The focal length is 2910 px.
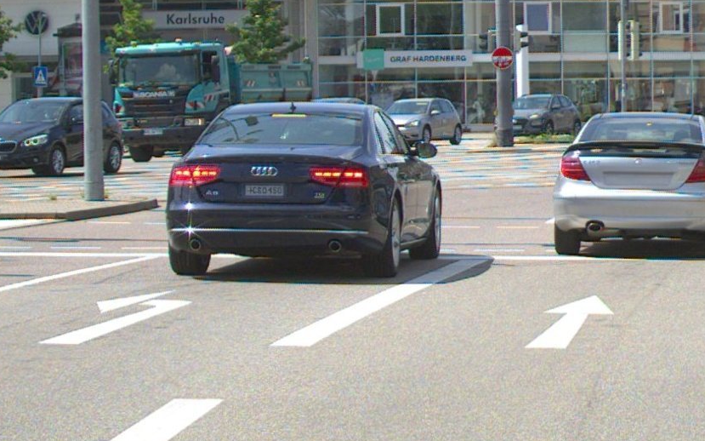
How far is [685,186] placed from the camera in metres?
26.8

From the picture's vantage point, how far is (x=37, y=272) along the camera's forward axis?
80.2 feet

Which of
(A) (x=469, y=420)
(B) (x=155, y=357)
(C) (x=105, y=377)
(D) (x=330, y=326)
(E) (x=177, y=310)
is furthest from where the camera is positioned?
(E) (x=177, y=310)

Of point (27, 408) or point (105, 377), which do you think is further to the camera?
point (105, 377)

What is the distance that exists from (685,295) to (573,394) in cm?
789

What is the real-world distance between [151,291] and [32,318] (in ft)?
10.2

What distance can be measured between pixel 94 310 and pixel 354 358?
3.97m

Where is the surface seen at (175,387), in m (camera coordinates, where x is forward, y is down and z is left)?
(15.23, 0.86, 0.92)

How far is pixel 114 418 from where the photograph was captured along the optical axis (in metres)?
13.8

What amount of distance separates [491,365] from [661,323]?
3.46m

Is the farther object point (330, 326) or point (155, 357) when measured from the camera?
point (330, 326)

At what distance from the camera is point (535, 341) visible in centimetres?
1822

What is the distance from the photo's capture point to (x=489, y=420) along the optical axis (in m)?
13.9

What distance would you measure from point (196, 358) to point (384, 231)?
6848 millimetres

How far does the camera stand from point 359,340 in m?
18.3

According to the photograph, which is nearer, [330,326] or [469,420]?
[469,420]

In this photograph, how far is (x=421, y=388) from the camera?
15164 mm

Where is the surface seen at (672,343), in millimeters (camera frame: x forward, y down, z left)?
(18265, 770, -2009)

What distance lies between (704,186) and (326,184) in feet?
16.5

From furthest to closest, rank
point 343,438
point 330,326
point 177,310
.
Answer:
point 177,310, point 330,326, point 343,438

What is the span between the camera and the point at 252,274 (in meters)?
24.8

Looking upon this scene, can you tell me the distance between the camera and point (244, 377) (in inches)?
621

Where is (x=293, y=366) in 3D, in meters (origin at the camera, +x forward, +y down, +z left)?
(16.42, 0.81, 0.33)
